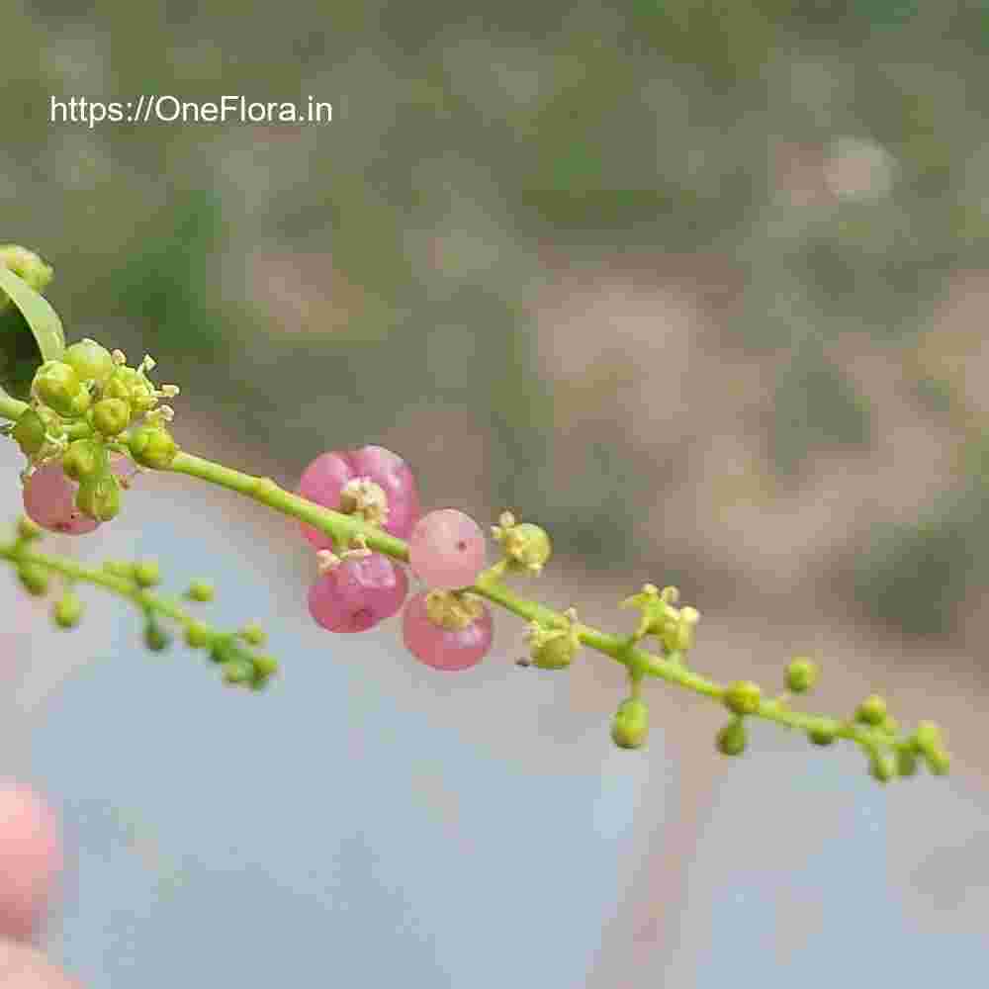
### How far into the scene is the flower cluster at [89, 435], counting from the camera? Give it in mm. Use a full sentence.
Seen from the camera, the flower cluster at [89, 435] lies at a depth of 139 millimetres.

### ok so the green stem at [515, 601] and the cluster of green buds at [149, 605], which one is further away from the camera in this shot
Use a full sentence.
Between the green stem at [515, 601] and the cluster of green buds at [149, 605], the one lying at greater depth is the cluster of green buds.

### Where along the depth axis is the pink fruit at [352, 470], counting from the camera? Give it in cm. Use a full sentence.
From the lens, the pink fruit at [352, 470] is about 15.5 centimetres away.

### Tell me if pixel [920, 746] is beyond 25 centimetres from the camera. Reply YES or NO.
NO

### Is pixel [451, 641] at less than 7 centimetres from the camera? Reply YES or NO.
NO

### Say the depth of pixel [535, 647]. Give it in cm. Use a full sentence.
Pixel [535, 647] has a depth from the camera of 14.7 centimetres.

